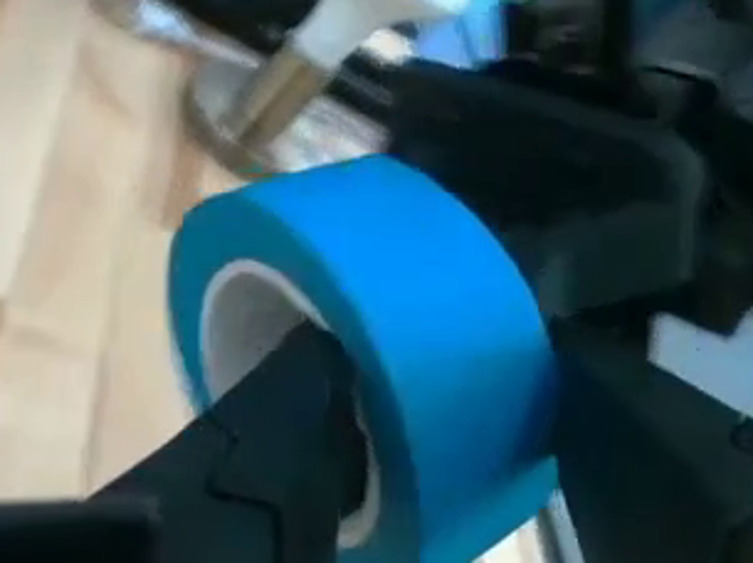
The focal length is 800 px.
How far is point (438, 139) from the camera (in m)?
0.14
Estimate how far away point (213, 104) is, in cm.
50.2
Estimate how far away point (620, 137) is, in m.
0.13
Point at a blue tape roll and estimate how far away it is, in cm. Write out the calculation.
Location: (339, 243)
Opposite edges: (249, 187), (500, 536)
Size in the image = sqrt((500 - 249)**2 + (536 - 187)**2) = 430 px
Physical size ~ 5.5 cm
Distance from the camera = focal length * physical size / size in the image = 800 * 5.5 / 430 = 10.2 cm
